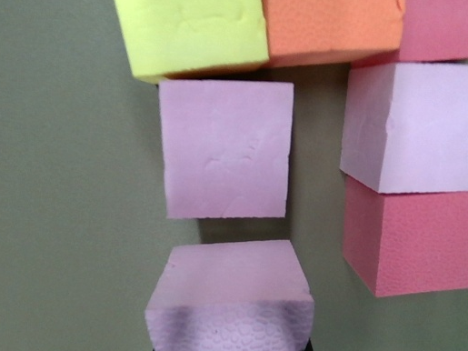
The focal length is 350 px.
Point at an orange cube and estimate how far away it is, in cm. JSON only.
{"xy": [313, 28], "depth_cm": 14.6}
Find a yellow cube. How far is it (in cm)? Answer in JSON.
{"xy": [179, 35], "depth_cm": 14.2}
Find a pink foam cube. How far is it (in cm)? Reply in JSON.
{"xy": [225, 128], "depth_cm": 15.7}
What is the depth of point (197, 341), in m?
0.124
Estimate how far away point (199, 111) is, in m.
0.153
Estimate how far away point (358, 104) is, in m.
0.200
